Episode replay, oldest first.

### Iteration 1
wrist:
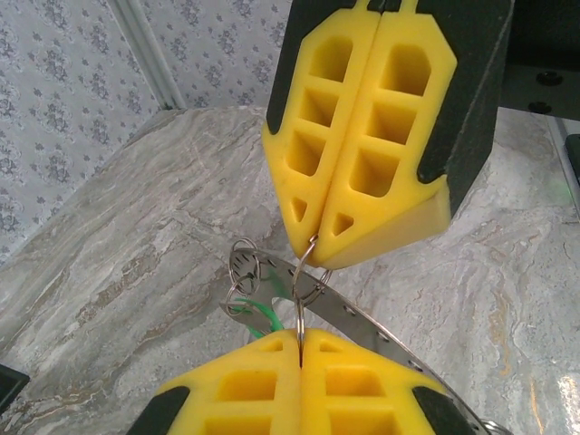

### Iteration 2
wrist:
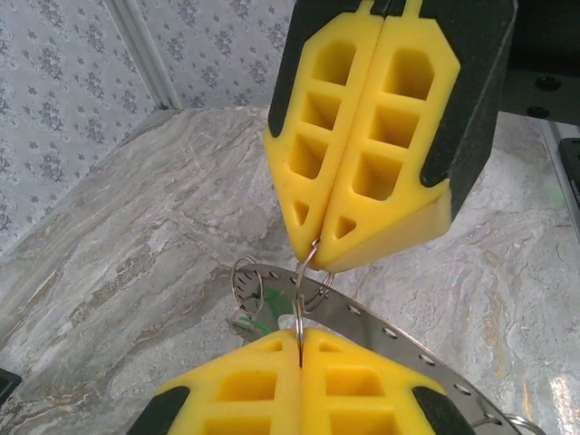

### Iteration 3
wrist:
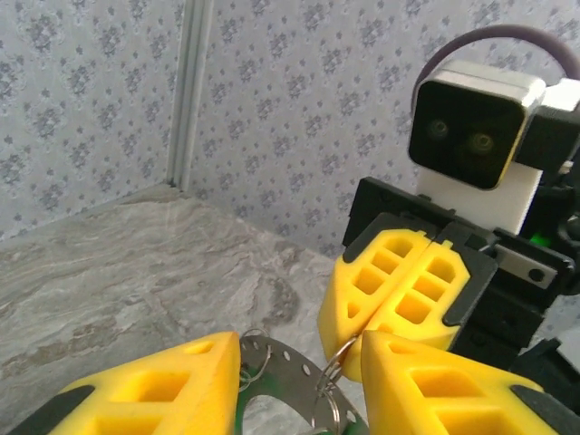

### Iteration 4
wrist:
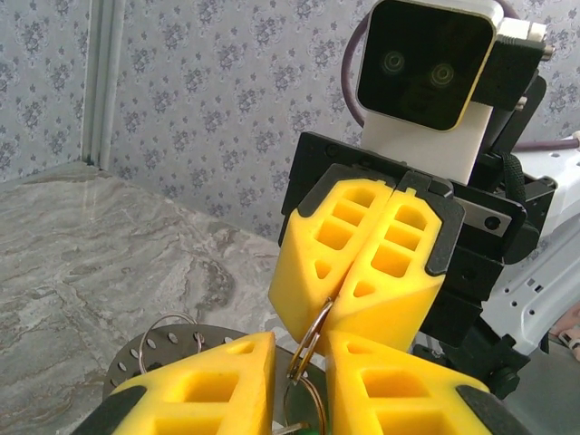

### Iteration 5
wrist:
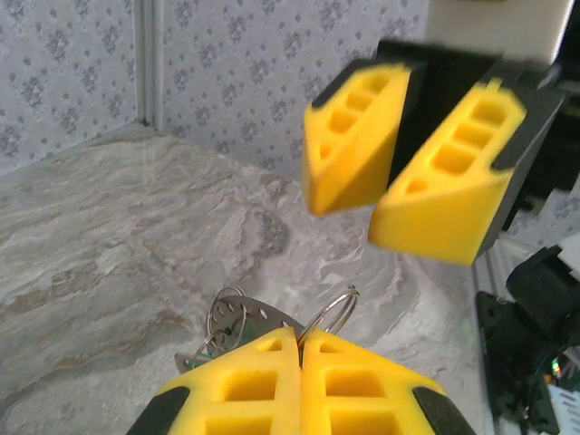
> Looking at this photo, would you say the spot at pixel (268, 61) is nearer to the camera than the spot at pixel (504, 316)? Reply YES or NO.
NO
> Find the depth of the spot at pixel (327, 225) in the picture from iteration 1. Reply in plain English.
The distance from the camera to the spot at pixel (327, 225) in the picture from iteration 1 is 0.090 meters.
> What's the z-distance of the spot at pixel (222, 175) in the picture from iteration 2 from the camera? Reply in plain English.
The spot at pixel (222, 175) in the picture from iteration 2 lies at roughly 0.544 meters from the camera.
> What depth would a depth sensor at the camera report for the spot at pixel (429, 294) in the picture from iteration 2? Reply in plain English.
The spot at pixel (429, 294) in the picture from iteration 2 is at a depth of 0.334 meters.
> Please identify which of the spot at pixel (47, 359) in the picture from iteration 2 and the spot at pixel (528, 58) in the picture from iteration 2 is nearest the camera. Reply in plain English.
When the spot at pixel (47, 359) in the picture from iteration 2 and the spot at pixel (528, 58) in the picture from iteration 2 are compared by distance to the camera, the closer is the spot at pixel (528, 58) in the picture from iteration 2.
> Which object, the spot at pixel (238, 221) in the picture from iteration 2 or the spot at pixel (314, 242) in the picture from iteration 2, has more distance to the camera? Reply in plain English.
Of the spot at pixel (238, 221) in the picture from iteration 2 and the spot at pixel (314, 242) in the picture from iteration 2, the more distant from the viewpoint is the spot at pixel (238, 221) in the picture from iteration 2.
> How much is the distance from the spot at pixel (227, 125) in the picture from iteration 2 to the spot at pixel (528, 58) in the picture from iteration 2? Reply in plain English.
The straight-line distance between the spot at pixel (227, 125) in the picture from iteration 2 and the spot at pixel (528, 58) in the picture from iteration 2 is 0.602 meters.
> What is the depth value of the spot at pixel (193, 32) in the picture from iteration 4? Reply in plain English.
The picture puts the spot at pixel (193, 32) in the picture from iteration 4 at a depth of 0.672 meters.
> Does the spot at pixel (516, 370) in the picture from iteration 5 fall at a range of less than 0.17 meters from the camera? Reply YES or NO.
NO
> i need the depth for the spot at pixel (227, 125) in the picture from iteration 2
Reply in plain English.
The z-distance from the camera to the spot at pixel (227, 125) in the picture from iteration 2 is 0.658 meters.
